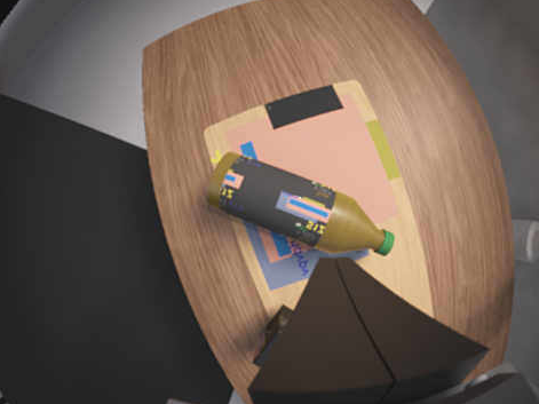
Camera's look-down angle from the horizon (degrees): 83
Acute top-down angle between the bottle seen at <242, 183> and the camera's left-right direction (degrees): 21
